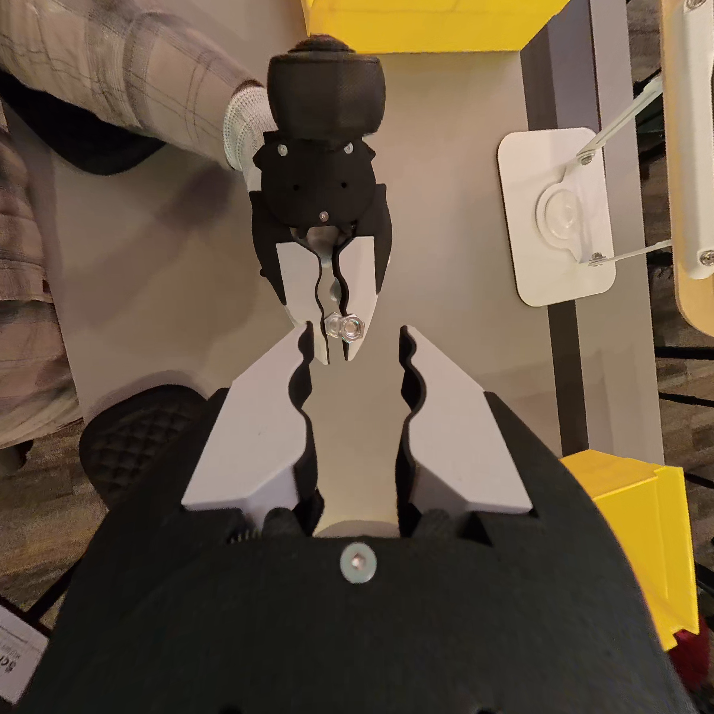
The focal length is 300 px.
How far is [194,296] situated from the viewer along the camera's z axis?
32.1 centimetres

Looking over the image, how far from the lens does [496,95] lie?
1.264 ft

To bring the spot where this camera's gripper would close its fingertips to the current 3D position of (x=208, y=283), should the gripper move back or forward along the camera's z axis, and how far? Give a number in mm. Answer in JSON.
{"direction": "forward", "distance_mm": 171}

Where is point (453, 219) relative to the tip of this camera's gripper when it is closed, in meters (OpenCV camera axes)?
(0.123, -0.160, 0.229)

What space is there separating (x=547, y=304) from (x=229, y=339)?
41.6 centimetres

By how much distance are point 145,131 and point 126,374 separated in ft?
0.75

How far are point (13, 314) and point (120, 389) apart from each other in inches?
4.00

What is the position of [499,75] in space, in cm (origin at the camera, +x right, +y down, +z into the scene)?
(18.4, -36.2, 38.5)

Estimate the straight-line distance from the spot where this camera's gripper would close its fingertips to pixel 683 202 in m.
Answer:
0.31

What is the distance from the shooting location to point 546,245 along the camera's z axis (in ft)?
1.34

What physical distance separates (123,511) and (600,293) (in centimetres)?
55.9

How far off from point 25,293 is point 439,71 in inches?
19.41

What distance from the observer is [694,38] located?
0.23 meters

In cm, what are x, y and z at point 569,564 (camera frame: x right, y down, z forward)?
(3.8, 3.7, 5.3)

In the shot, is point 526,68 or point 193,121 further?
point 526,68

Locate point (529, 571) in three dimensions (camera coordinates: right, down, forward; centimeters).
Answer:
(2.8, 3.5, 4.9)

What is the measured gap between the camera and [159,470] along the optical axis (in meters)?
0.07

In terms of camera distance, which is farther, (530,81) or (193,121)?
(530,81)

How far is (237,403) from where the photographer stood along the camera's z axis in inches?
3.42

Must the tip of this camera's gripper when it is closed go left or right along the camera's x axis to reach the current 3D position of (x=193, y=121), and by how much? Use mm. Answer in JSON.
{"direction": "left", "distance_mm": 124}

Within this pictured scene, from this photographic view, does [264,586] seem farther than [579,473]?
No

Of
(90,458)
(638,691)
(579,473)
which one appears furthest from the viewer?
(579,473)

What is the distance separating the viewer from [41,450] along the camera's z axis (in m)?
1.21

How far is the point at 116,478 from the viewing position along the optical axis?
0.30 metres

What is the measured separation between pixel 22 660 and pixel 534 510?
2.535 ft

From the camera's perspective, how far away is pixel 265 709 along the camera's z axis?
0.04 meters

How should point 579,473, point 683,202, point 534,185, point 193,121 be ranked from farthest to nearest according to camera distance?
1. point 534,185
2. point 579,473
3. point 683,202
4. point 193,121
